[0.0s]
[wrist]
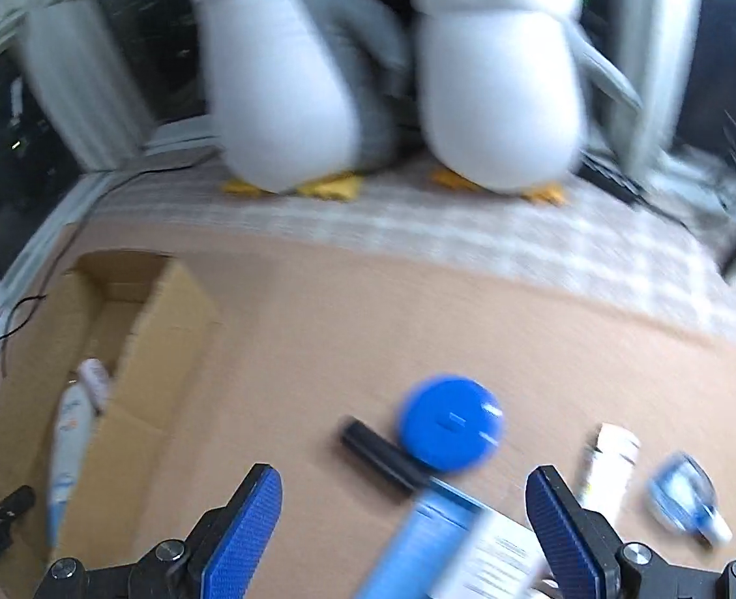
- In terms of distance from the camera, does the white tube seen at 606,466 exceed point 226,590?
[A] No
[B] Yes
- [B]
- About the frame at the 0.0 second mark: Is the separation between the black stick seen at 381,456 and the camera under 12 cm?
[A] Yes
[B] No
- [B]
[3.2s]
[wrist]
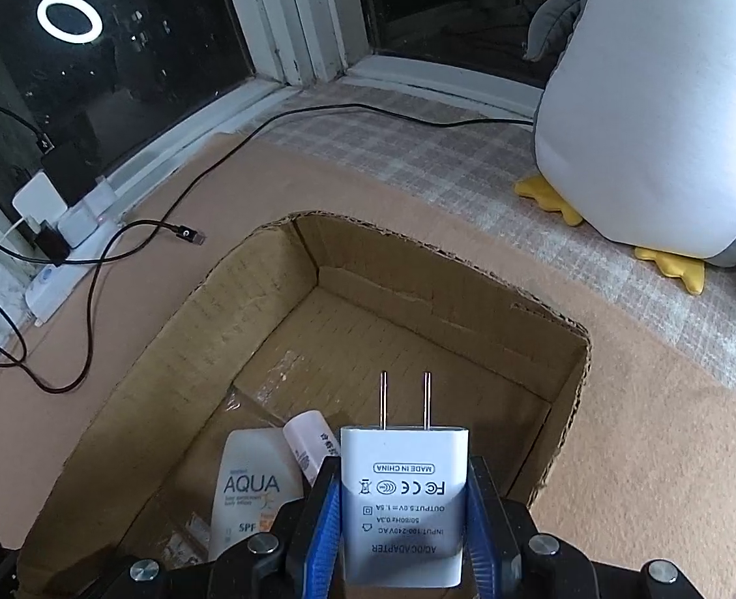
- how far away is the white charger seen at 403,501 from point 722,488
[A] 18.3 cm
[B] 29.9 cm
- [A]
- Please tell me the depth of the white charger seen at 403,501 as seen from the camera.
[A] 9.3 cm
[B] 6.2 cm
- [A]
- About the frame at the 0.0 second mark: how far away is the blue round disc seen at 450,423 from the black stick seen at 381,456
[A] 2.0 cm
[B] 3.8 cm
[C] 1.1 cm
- [B]
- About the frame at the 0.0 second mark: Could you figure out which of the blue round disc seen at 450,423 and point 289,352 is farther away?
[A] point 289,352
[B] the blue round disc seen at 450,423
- [A]
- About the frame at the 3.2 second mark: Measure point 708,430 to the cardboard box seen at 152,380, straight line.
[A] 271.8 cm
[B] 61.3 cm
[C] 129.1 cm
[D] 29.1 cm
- [D]
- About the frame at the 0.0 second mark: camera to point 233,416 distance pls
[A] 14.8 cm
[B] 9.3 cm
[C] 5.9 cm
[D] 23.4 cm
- [D]
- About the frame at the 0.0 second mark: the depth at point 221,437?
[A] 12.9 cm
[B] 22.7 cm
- [B]
